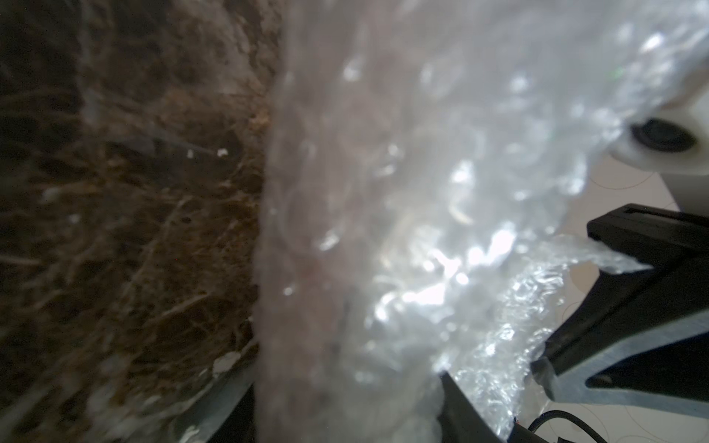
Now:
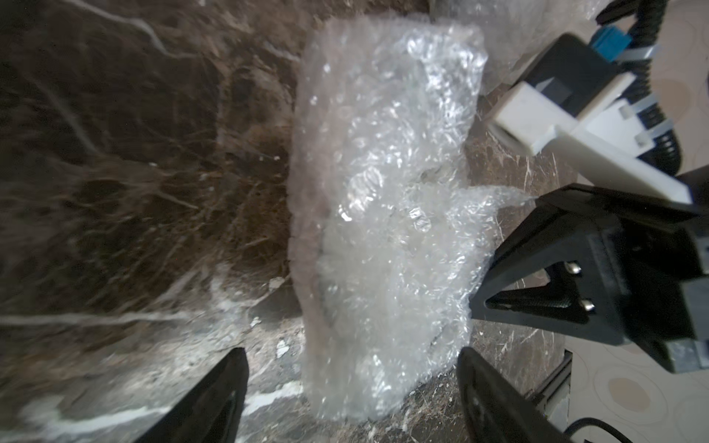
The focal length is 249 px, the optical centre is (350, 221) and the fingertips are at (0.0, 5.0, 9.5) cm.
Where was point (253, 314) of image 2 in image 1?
[184, 424]
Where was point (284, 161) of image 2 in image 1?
[238, 158]
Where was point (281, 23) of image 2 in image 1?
out of view
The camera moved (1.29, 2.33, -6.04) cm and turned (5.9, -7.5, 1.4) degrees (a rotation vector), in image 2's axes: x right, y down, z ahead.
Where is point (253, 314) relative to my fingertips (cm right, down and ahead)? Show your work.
Same point in image 1: (184, 424)
Lens distortion: small
With the camera's turn undone = (184, 424) rotated by (-5.9, 7.5, -1.4) degrees = (220, 456)
Shift in y = 456 − 314 = 142 px
Pixels from centre = 456 − 221 = 235 px
Depth = (focal length × move down − pixels from centre × move ahead) ÷ shift = (249 × 2.33 − 235 × (-6.04)) ÷ 142 = (580.17 − (-1419.4)) ÷ 142 = 1999.57 ÷ 142 = 14.1 cm
Right of the camera ≈ -5.5 cm
Down from the camera ≈ 4.9 cm
Offset = (right, down, depth) − fingertips = (-5.5, 4.9, 14.1) − (0.0, 5.0, 9.5) = (-5.5, -0.1, 4.6) cm
Is that point where the fingertips would close? no
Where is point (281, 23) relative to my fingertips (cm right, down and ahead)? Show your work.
Same point in image 1: out of view, so can't triangulate
Depth ≈ 14.5 cm
Right of the camera ≈ -4.0 cm
Down from the camera ≈ -10.8 cm
Offset = (right, down, depth) − fingertips = (-4.0, -10.8, 14.5) − (0.0, 5.0, 9.5) = (-4.0, -15.8, 5.0) cm
Is that point where the fingertips would close? no
